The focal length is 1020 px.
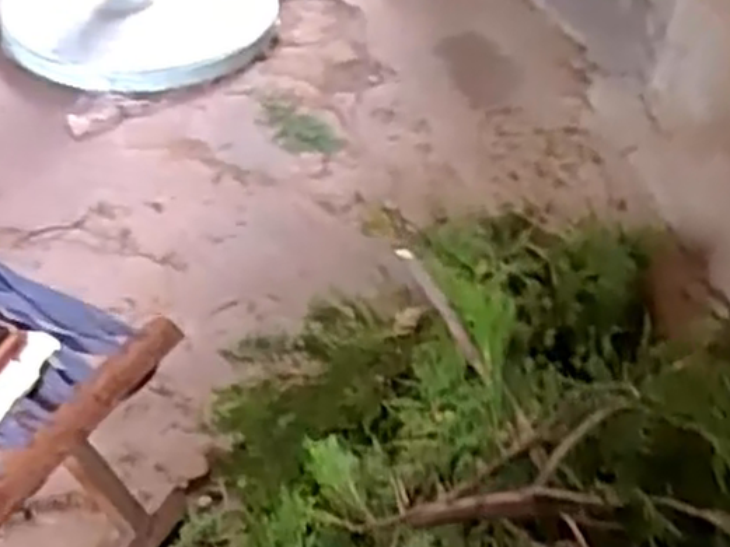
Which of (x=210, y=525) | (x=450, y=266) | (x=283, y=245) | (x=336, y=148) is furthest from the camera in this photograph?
(x=336, y=148)

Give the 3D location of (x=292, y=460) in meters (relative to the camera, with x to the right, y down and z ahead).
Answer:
(-0.062, 0.159, 0.858)

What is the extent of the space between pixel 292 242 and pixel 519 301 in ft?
0.960

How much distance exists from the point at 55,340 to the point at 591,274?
0.499 metres

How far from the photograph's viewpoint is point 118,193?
3.769 feet

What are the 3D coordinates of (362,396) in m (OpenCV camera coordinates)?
(-0.003, 0.110, 0.913)

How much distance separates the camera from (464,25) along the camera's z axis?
4.615ft

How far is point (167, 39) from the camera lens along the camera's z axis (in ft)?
4.307

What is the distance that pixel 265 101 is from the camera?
129.8cm

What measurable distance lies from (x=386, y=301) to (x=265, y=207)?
0.726 feet

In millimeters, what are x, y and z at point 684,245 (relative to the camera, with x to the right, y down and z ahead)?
(345, -30, 1124)

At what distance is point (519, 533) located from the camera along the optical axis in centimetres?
59.7

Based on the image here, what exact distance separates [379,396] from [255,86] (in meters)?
0.574

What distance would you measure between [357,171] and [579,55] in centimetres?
37.5

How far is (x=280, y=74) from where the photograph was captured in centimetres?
135.9

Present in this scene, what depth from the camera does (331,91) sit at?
1.310 meters

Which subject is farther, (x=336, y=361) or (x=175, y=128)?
(x=175, y=128)

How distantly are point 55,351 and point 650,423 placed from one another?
0.389 m

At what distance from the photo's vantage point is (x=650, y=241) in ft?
3.580

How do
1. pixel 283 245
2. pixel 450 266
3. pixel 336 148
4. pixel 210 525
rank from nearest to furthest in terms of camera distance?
pixel 210 525
pixel 450 266
pixel 283 245
pixel 336 148

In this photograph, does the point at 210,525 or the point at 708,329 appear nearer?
the point at 210,525

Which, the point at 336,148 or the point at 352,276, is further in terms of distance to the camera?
the point at 336,148

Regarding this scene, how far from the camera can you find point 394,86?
4.472 feet
